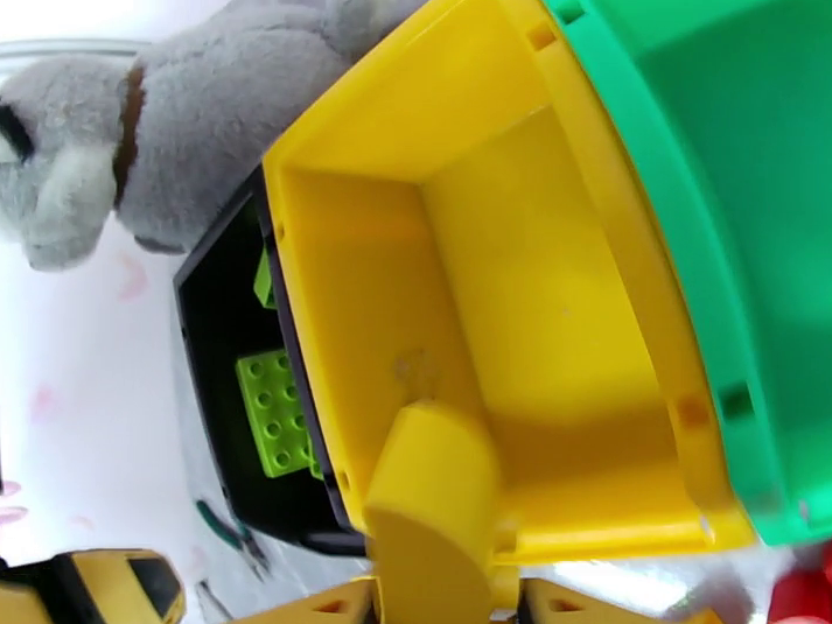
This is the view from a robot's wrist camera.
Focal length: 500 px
Prompt: right or left: where does the yellow bin seen at 547,323 have to go to get to the plush husky seen at 198,125?
Options: right | left
Response: left

Prompt: Would a 73mm advance of the gripper push its fingertips past the spot where they're even with the yellow bin seen at 547,323?
Options: Yes | No
Response: No

Prompt: To drag the plush husky seen at 198,125 across to the yellow bin seen at 547,323, does it go up or down in the image?
Options: up | down
Response: down

Prompt: In this photo, with respect to the plush husky seen at 198,125, does the yellow brick seen at 432,520 appear left or right?
Options: right | left
Response: right

